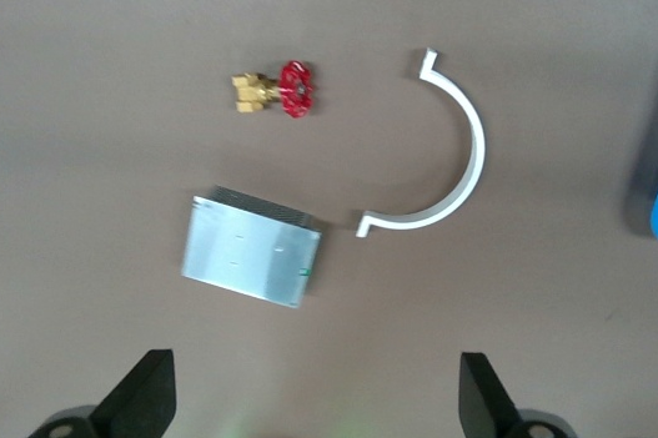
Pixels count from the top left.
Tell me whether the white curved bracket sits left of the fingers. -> no
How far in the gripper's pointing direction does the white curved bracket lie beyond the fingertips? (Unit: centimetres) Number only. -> 33.3
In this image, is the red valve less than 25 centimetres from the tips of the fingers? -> no
